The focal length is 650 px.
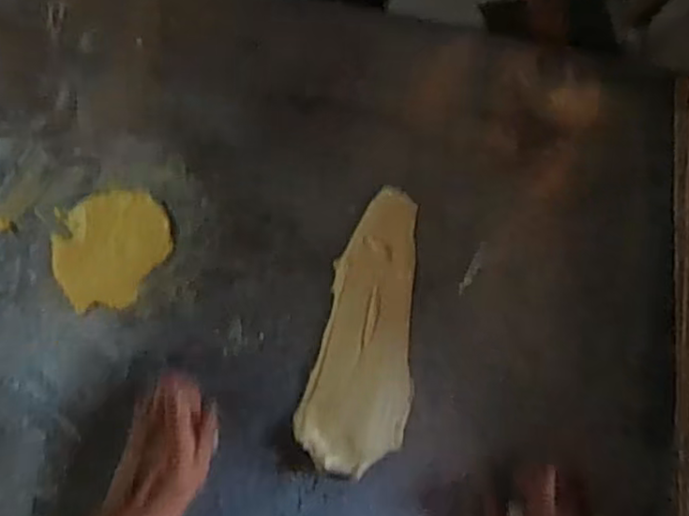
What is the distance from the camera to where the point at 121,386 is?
23.53 inches

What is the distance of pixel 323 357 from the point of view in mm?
616

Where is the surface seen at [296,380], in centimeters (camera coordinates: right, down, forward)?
(-4.6, 11.6, 61.9)

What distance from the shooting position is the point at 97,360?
0.601 meters

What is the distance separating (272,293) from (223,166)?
138 millimetres

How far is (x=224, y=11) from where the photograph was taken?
0.726m

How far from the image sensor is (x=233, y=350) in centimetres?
61.8

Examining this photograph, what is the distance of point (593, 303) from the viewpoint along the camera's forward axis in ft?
2.243

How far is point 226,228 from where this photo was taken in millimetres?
641

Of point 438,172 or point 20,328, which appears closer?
point 20,328

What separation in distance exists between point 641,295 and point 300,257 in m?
0.354

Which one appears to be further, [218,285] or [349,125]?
[349,125]

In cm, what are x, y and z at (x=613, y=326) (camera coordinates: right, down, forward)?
(27.5, 7.0, 67.7)

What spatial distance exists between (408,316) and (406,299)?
0.016 metres

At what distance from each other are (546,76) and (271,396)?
0.469 meters

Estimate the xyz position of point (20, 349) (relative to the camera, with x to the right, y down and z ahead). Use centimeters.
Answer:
(-30.2, 8.5, 60.3)

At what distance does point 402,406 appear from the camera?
0.617m

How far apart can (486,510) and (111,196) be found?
464 mm

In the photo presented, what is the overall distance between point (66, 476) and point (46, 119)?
34.8 cm

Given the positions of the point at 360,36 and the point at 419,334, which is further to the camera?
the point at 360,36

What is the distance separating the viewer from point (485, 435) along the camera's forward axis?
63.3cm
